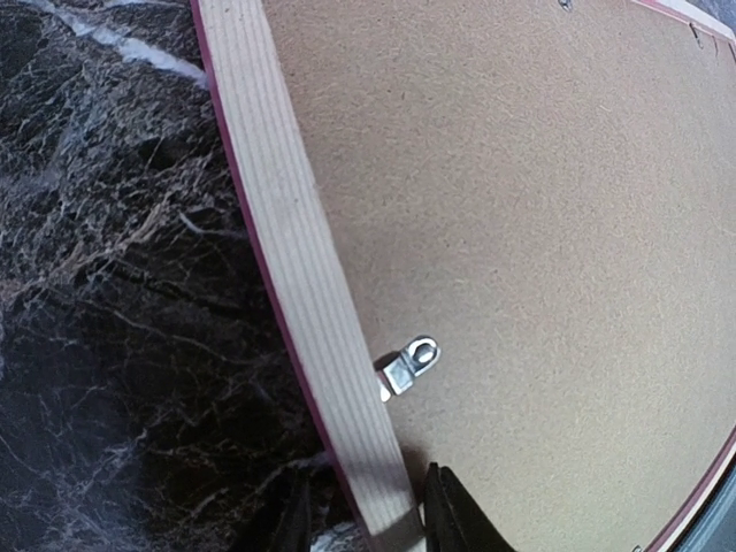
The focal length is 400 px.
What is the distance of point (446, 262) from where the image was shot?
0.099 meters

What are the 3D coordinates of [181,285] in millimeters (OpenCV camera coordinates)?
(-42, 2, 86)

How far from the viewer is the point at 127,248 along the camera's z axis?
0.082 meters

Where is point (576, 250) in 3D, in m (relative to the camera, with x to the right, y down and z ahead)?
(0.071, -0.009, 0.114)

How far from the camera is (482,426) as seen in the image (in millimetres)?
104

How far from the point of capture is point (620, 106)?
12.4 centimetres

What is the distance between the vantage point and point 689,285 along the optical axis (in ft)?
0.467

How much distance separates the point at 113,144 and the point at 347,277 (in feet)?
0.218

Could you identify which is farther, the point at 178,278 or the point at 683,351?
the point at 683,351

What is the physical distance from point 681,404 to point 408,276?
170 millimetres

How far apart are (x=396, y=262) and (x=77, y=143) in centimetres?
8.5

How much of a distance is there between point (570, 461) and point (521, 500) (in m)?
0.024

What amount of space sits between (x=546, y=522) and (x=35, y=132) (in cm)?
20.5

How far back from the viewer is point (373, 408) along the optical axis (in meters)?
0.088

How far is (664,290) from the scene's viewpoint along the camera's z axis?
0.134 metres

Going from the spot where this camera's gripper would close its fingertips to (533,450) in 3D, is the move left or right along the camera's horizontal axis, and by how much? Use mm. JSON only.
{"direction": "right", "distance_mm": 55}

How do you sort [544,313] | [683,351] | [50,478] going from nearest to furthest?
1. [50,478]
2. [544,313]
3. [683,351]

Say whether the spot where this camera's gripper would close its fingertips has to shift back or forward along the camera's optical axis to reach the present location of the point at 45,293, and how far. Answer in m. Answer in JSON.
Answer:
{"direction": "back", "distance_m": 0.018}

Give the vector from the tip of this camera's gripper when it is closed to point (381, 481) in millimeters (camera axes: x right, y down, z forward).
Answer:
(3, -4, -4)

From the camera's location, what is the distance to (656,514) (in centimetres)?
14.8

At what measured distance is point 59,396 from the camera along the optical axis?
0.076m

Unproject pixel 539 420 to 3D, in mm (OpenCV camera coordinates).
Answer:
(58, 46, 111)

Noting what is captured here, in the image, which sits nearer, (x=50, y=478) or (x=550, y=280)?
(x=50, y=478)

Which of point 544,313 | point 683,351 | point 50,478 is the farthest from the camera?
point 683,351

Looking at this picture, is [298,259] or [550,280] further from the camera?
[550,280]

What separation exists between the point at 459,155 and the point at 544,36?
0.218 ft

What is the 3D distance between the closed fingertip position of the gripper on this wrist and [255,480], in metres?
0.030
